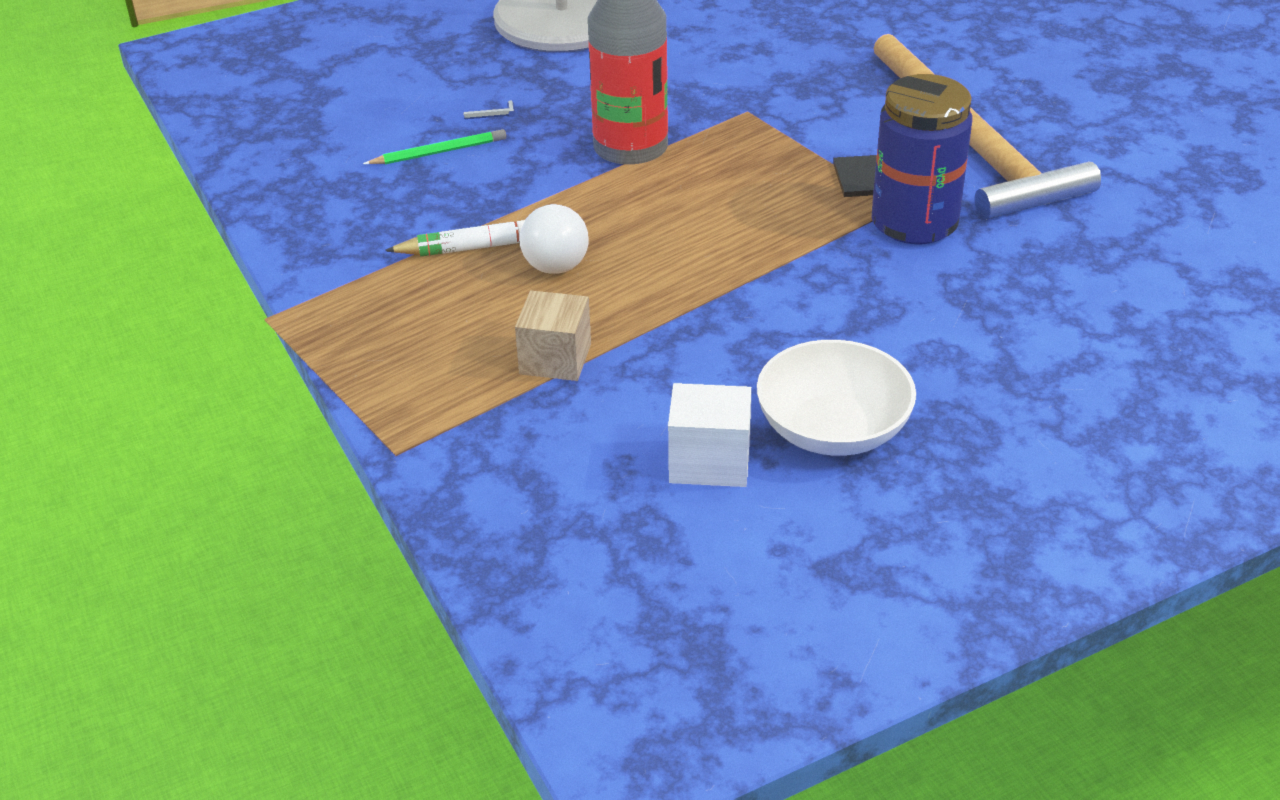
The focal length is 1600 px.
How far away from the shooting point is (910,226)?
4.379 feet

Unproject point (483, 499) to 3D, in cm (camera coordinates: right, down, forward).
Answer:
(-11.1, 7.0, 113.2)

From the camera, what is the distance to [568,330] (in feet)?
3.931

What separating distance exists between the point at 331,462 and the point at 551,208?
89.9 centimetres

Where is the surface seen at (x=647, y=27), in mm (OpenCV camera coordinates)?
(6, -320, 1375)

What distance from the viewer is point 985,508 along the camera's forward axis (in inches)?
43.88

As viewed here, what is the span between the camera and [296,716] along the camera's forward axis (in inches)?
70.42

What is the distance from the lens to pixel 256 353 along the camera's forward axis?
2.281 m

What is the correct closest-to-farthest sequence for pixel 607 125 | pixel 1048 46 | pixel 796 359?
pixel 796 359
pixel 607 125
pixel 1048 46

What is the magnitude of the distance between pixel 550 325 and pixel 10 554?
42.95 inches

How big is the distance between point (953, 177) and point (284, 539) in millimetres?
1045

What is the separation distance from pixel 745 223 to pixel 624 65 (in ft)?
0.569

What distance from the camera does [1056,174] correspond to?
1.384 meters

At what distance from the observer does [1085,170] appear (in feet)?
4.558

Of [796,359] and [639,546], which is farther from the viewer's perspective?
[796,359]

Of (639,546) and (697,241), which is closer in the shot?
(639,546)

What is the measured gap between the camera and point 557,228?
1.292m

